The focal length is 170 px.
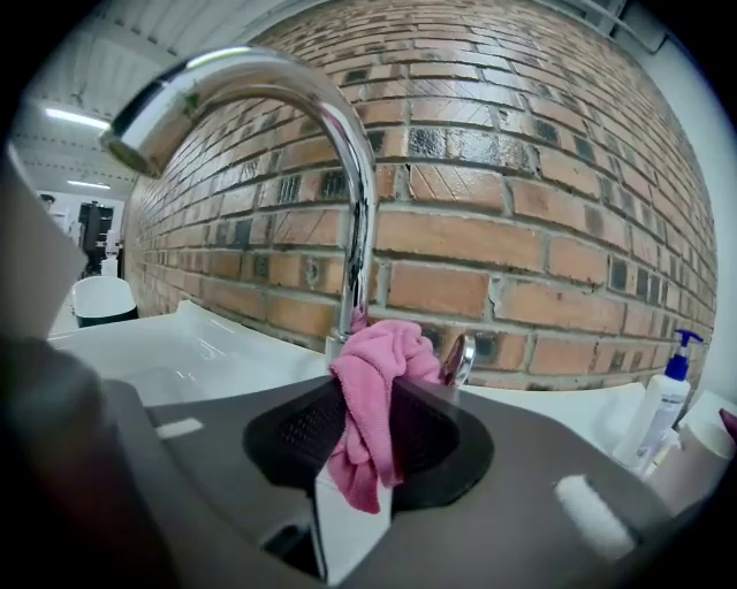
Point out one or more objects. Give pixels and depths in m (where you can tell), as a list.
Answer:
- pump soap bottle [665,396]
- chrome arched faucet [355,173]: 0.102 m
- small chrome handle [457,359]
- bunched pink cloth [379,359]: 0.104 m

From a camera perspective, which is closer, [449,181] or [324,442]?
[324,442]

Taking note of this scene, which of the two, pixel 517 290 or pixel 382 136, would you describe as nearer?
pixel 517 290

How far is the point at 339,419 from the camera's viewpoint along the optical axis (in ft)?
0.310

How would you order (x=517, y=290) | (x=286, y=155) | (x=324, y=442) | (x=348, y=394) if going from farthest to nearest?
(x=286, y=155) > (x=517, y=290) > (x=348, y=394) > (x=324, y=442)

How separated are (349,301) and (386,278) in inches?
3.13

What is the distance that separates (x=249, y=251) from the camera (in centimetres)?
25.8

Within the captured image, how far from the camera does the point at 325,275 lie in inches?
8.70

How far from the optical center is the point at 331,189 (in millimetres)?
210

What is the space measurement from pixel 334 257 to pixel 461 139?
0.729 feet

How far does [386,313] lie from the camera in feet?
0.665

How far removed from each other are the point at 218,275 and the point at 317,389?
366mm

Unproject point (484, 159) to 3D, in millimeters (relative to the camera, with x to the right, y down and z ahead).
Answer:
(136, -160, 156)

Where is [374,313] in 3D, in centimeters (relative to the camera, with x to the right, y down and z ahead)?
(0.5, 2.5, 20.6)

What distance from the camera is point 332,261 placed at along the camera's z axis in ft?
0.711

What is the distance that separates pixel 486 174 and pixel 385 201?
12.7cm

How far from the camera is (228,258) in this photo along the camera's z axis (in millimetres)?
277

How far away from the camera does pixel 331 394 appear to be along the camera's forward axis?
8.7 centimetres
